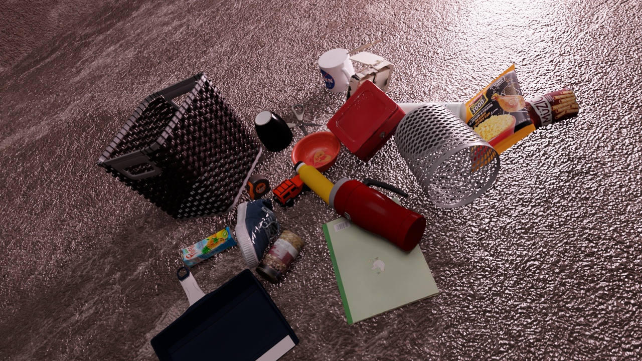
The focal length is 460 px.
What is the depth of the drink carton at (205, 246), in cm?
107.3
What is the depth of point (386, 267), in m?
0.93
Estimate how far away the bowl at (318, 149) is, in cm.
115.8
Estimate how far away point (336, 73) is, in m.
1.28
